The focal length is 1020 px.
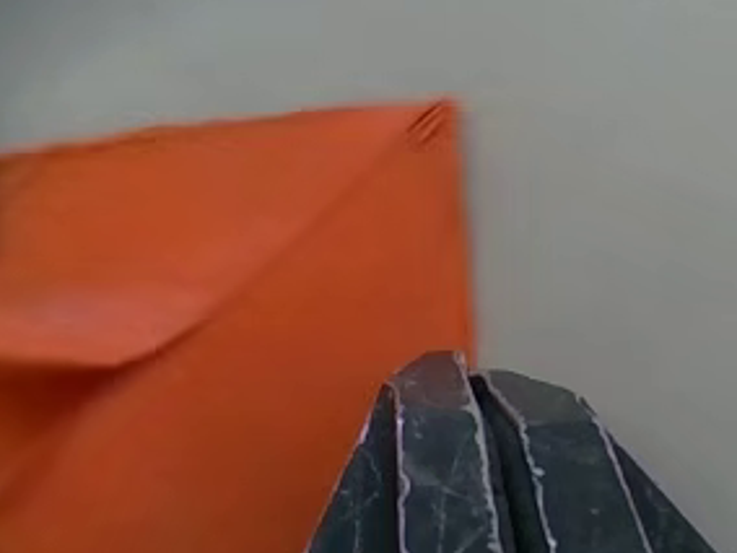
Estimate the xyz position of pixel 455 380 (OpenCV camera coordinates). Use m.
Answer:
(0.007, 0.009, 0.084)

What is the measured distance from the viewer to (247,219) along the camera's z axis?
0.123 metres

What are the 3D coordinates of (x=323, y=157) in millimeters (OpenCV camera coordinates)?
(-6, -15, 129)

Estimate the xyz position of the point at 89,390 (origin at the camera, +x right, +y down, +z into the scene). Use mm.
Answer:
(-30, 12, 112)

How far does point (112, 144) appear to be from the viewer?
5.39 inches

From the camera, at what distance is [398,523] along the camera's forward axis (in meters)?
0.068

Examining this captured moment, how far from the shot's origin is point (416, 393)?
0.081 metres

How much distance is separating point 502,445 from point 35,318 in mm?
65

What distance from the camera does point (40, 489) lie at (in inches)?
4.19

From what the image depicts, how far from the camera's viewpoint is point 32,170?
13.6cm

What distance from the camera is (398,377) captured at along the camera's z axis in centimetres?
8.5

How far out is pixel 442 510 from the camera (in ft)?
0.223

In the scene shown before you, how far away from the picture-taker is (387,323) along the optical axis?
11.4 centimetres
